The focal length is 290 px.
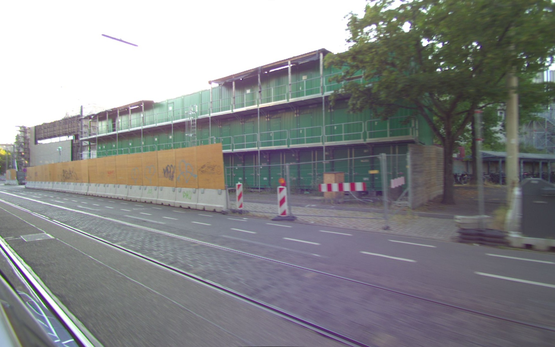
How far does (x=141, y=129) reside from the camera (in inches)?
1207

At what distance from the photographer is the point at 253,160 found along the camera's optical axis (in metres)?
21.6

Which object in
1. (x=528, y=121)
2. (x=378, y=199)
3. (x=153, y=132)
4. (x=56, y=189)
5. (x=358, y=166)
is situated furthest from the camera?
(x=56, y=189)

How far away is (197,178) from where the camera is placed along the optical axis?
13926 mm

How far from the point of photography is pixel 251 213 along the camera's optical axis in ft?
38.5

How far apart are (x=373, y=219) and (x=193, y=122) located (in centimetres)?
1909

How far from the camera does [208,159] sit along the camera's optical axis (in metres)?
13.2

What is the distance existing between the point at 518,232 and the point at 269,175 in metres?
15.6

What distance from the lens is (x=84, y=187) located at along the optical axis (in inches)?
1000

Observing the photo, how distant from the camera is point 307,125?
18782 millimetres

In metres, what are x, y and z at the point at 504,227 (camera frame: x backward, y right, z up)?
(-6.18, 4.97, -1.14)

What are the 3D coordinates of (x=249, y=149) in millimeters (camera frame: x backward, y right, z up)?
(-20206, -1636, 1589)

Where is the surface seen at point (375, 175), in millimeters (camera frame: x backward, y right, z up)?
(-16320, 5780, -139)

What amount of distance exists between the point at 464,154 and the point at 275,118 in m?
19.7

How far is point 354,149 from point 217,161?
27.7ft

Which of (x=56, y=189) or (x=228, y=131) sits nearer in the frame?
(x=228, y=131)

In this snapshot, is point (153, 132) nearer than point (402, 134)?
No

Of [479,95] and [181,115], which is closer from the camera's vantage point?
[479,95]

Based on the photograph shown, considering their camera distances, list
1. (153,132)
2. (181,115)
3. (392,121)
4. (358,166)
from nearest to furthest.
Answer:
1. (392,121)
2. (358,166)
3. (181,115)
4. (153,132)

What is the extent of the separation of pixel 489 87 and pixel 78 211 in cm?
1649

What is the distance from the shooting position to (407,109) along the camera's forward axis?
15.3m

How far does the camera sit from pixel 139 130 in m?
31.0

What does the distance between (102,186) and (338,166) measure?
1797 centimetres
